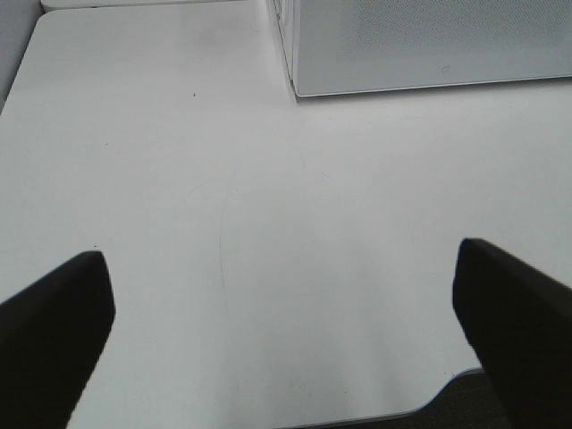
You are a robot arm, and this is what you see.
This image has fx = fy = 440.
Input: In this photo, does pixel (x=109, y=41) lie less than 33 cm from the point the shot was taken from?
1: No 2: Yes
Output: 1
Input: camera to pixel (x=375, y=264) longer than camera to pixel (x=345, y=106)?
1: No 2: Yes
Output: 1
Input: What's the range from the camera to pixel (x=559, y=279)?
1: 72.3 cm 2: 40.9 cm 3: 23.1 cm
Output: 2
Input: which one is more distant pixel (x=464, y=131) or pixel (x=565, y=250)
1: pixel (x=464, y=131) 2: pixel (x=565, y=250)
Output: 1
Input: Checking: how far is pixel (x=71, y=87) from my camera right now?
1: 56.7 cm 2: 33.8 cm
Output: 1
